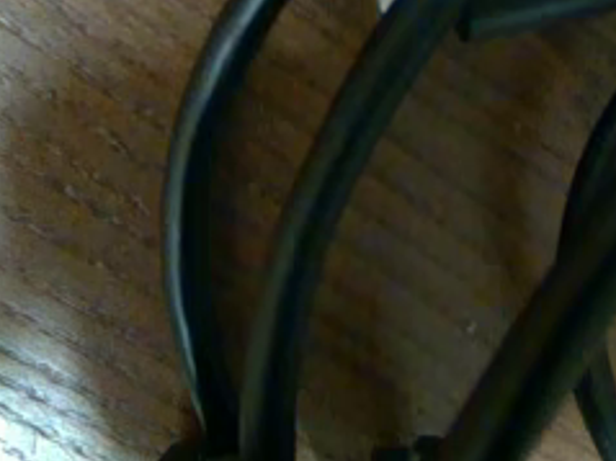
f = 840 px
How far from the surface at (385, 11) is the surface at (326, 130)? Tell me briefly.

roughly 0.5 inches

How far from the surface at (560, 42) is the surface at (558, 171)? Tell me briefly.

roughly 0.6 inches

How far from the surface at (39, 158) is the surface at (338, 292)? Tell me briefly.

roughly 1.3 inches

